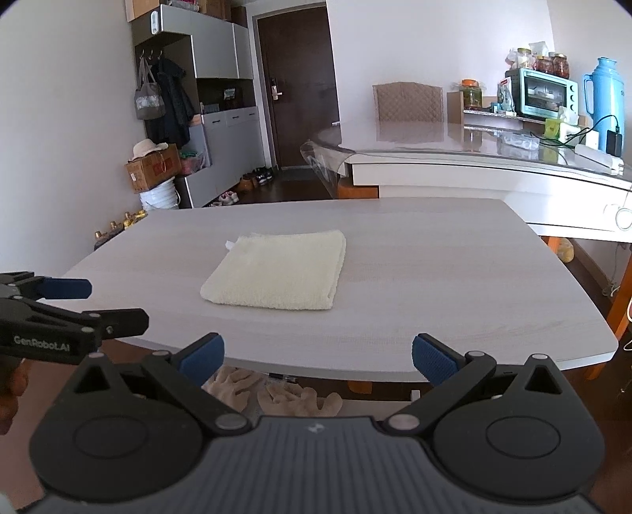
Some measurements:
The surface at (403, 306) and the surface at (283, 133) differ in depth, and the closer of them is the surface at (403, 306).
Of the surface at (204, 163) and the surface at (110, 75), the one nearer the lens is the surface at (110, 75).
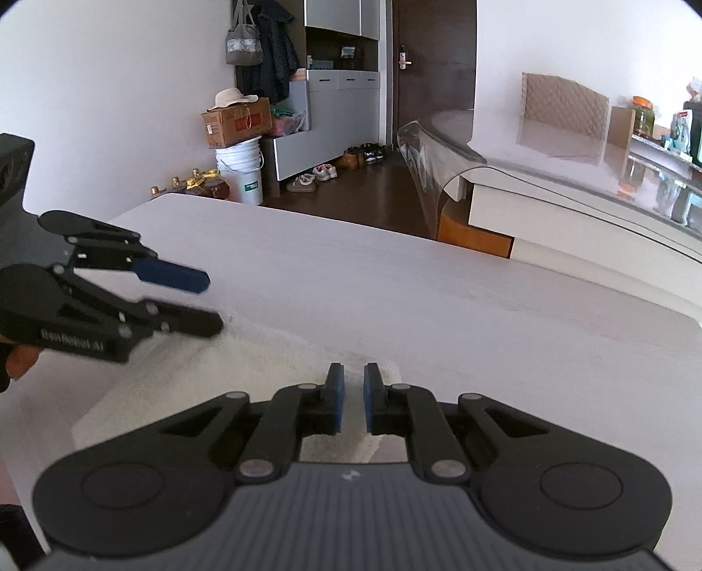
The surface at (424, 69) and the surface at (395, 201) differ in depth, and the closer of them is the surface at (395, 201).
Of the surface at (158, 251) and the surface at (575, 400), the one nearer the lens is the surface at (575, 400).
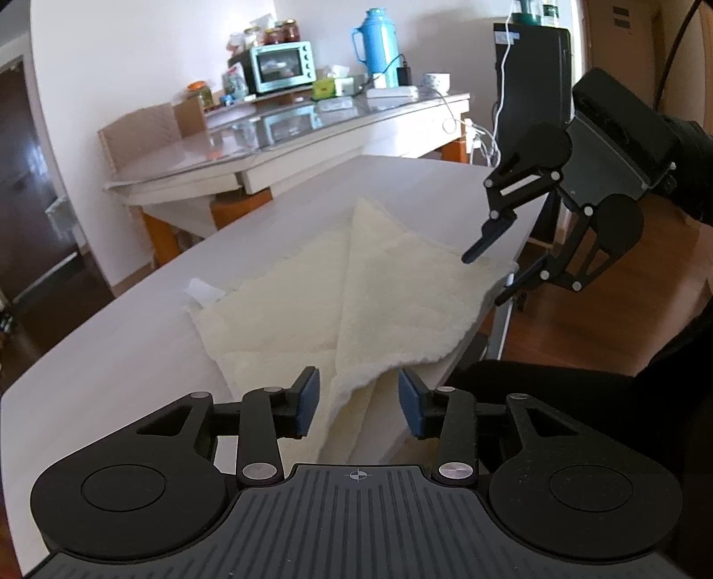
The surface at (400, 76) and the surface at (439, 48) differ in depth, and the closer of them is the surface at (400, 76).
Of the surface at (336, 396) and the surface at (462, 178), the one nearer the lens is the surface at (336, 396).
